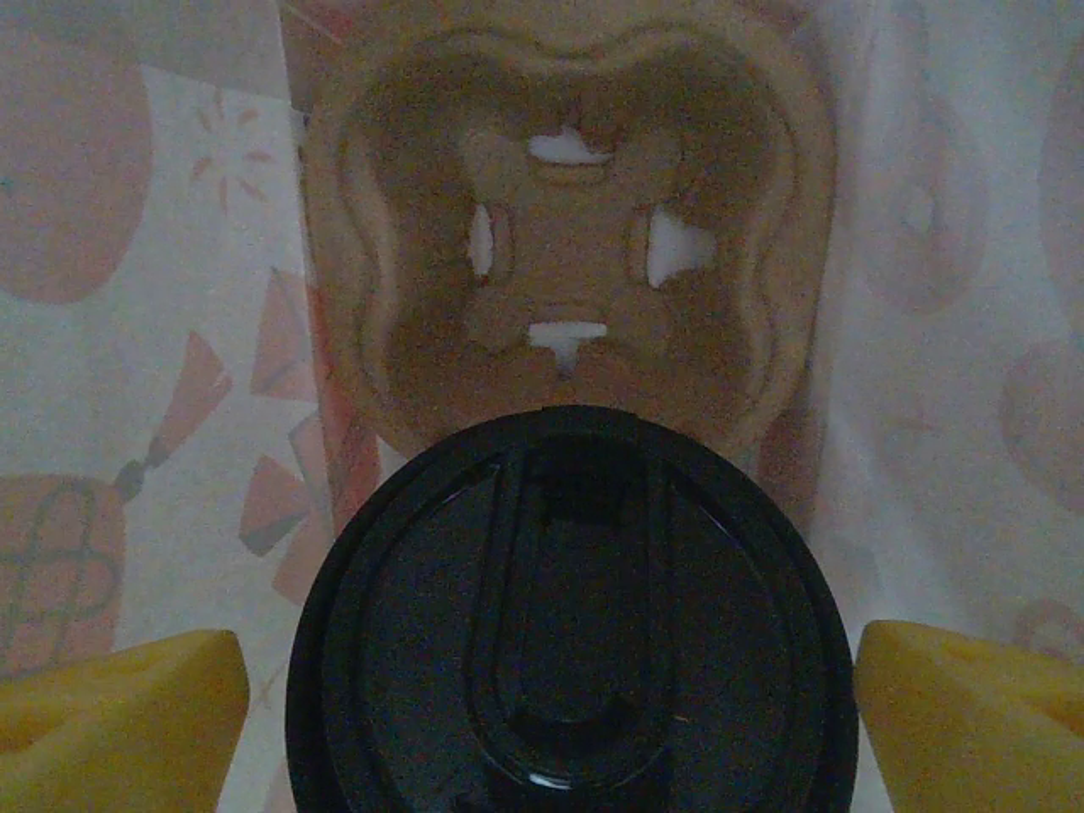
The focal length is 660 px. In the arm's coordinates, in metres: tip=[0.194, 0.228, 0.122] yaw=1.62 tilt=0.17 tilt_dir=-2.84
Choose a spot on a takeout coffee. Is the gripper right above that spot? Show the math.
Takeout coffee: pixel (568, 627)
Spot straight below the gripper: (551, 657)
Error right in the picture ~ 0.002 m
Error up in the picture ~ 0.004 m
Picture right, in the arm's axes = (cos(yaw), sin(yaw)) = (cos(1.62), sin(1.62)) = (-0.049, 0.999)
Picture up, in the arm's axes = (-sin(yaw), cos(yaw)) = (-0.999, -0.049)
Move = error right * picture right + error up * picture up = 0.002 * (-0.049, 0.999) + 0.004 * (-0.999, -0.049) = (-0.004, 0.002) m
Goal = tip + move = (0.194, 0.228) + (-0.004, 0.002) = (0.190, 0.230) m
Length of the move = sqrt((-0.004)**2 + 0.002**2) = 0.004 m
Lined up (within 0.02 m)? 0.004 < 0.02, so yes
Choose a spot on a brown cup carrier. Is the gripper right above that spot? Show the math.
Brown cup carrier: pixel (576, 221)
Spot straight below the gripper: (551, 657)
Error right in the picture ~ 0.004 m
Error up in the picture ~ 0.060 m
Picture right, in the arm's axes = (cos(yaw), sin(yaw)) = (cos(1.62), sin(1.62)) = (-0.049, 0.999)
Picture up, in the arm's axes = (-sin(yaw), cos(yaw)) = (-0.999, -0.049)
Move = error right * picture right + error up * picture up = 0.004 * (-0.049, 0.999) + 0.060 * (-0.999, -0.049) = (-0.060, 0.001) m
Goal = tip + move = (0.194, 0.228) + (-0.060, 0.001) = (0.134, 0.229) m
Length of the move = sqrt((-0.060)**2 + 0.001**2) = 0.060 m
Lined up (within 0.02 m)? 0.060 >= 0.02, so no
